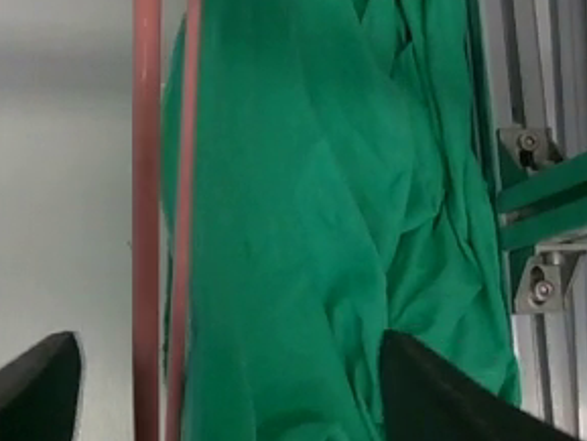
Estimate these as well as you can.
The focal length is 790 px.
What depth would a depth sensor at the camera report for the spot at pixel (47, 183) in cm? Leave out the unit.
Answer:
51.0
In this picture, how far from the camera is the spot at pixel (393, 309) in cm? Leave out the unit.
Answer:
49.6
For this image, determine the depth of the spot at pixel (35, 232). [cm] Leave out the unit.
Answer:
50.3
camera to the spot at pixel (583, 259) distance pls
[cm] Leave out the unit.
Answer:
53.9
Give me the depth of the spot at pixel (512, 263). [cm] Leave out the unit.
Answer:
50.9
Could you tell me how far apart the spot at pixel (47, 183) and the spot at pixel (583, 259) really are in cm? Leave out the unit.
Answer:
35.7
